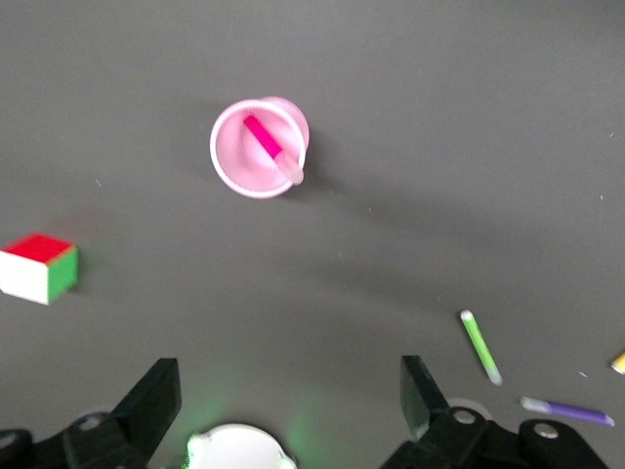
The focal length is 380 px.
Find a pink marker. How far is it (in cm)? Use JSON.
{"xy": [287, 165], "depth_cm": 35.7}
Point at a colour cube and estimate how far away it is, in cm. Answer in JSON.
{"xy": [37, 263], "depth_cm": 46.8}
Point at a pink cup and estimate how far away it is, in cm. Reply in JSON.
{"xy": [244, 165], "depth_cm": 42.0}
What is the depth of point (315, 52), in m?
0.404
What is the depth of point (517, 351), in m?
0.540
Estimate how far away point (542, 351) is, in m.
0.539
